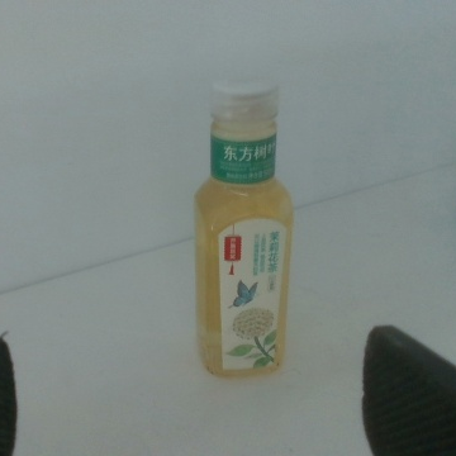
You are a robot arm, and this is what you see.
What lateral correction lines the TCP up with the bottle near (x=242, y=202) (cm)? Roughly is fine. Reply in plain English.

To be in line with the bottle near (x=242, y=202), the fingertips should slide 4 centimetres right.

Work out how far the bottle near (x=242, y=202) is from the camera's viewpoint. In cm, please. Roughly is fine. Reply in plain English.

The bottle near (x=242, y=202) lies at roughly 34 centimetres from the camera.

